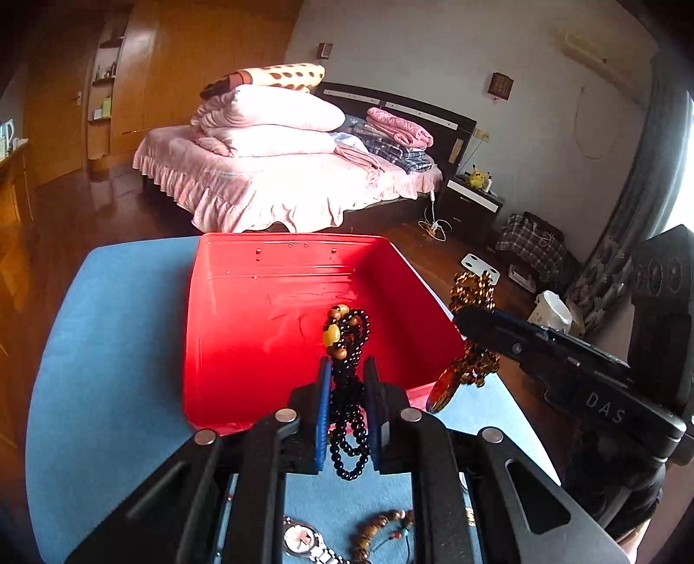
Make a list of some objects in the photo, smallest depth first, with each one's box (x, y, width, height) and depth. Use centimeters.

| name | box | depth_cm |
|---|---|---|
| red plastic box | [183, 233, 280, 201] | 30.8 |
| pink folded quilt | [190, 84, 155, 47] | 76.0 |
| pink folded quilt | [193, 125, 143, 32] | 92.1 |
| pink bed | [133, 125, 309, 107] | 100.2 |
| pink folded quilt | [366, 107, 68, 42] | 144.9 |
| yellow plush toy | [468, 165, 20, 25] | 179.2 |
| black nightstand | [435, 175, 69, 68] | 187.9 |

